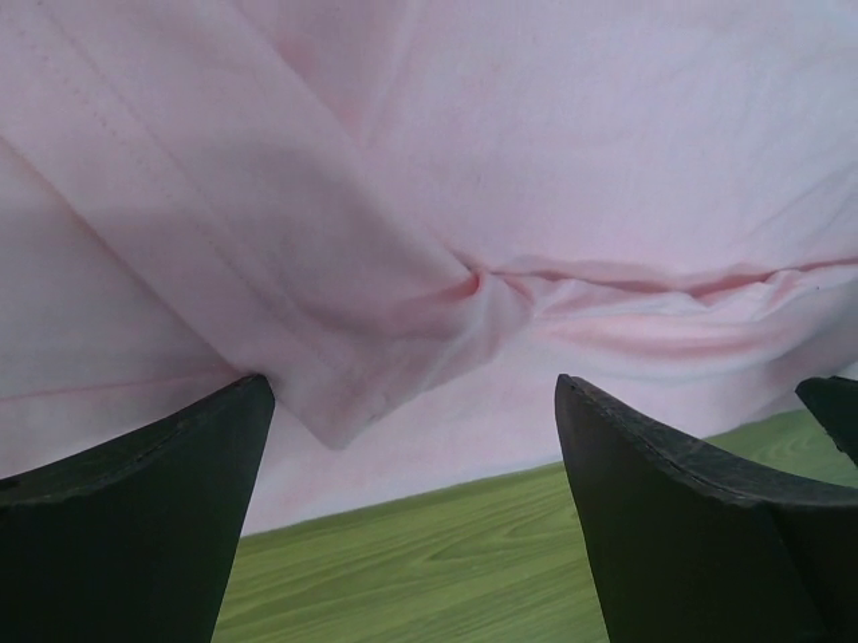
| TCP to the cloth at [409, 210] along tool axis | 5 cm |
